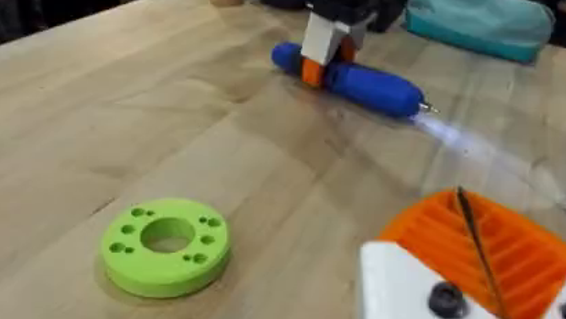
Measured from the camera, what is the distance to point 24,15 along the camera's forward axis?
90.04 inches

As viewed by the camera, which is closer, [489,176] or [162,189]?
[162,189]

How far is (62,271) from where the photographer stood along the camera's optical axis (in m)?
0.363

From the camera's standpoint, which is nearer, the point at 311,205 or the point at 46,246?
the point at 46,246

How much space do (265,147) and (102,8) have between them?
2.139 m

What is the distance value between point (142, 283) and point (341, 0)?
1.184 feet

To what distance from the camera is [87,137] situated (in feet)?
1.663

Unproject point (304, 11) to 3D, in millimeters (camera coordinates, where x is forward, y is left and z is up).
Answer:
(883, -39, 255)

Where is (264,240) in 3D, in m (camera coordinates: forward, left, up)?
(0.399, 0.014, -0.065)

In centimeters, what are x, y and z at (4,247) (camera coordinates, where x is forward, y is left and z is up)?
(38.0, 19.7, -6.4)

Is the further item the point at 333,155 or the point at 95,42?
the point at 95,42

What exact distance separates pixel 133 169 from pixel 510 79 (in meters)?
0.541

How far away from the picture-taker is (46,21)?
7.664ft

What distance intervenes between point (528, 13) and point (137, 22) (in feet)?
1.936

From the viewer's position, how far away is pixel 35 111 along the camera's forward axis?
0.539m

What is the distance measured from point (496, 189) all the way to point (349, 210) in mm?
159

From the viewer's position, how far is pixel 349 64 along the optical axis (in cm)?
61.3

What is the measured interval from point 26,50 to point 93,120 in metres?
0.195

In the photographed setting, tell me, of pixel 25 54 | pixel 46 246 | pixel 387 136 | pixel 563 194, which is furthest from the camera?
pixel 25 54

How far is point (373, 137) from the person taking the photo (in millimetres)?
547

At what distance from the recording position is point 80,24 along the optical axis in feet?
2.441

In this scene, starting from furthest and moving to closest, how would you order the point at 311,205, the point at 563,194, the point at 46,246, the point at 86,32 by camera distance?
the point at 86,32
the point at 563,194
the point at 311,205
the point at 46,246

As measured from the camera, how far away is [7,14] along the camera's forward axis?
2.535 m
